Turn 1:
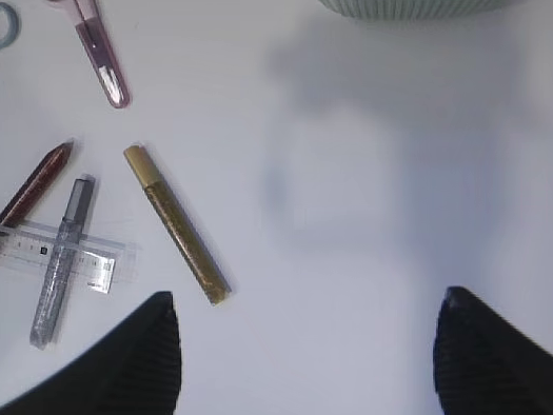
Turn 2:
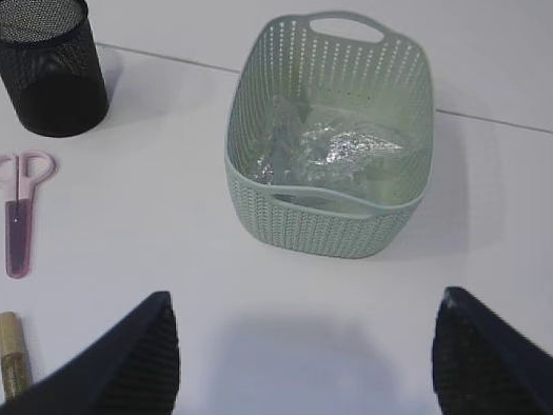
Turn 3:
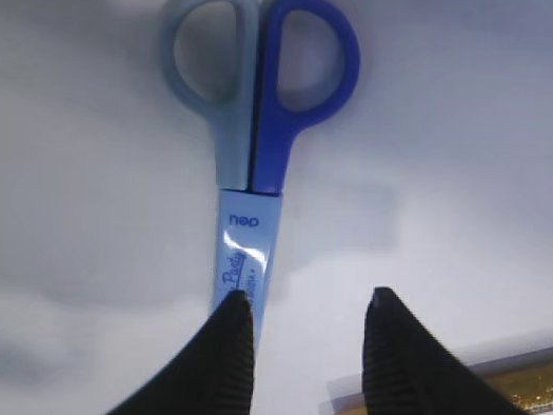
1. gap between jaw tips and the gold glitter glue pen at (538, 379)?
It's 9.1 cm.
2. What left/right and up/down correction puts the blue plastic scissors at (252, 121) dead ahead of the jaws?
Adjust 1.3 cm to the left and 3.2 cm up.
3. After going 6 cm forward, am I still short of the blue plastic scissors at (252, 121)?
No.
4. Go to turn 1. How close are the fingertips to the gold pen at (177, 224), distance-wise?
Around 27.0 cm to the gold pen at (177, 224).
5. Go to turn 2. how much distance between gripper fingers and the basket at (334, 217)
About 23.8 cm straight-line.
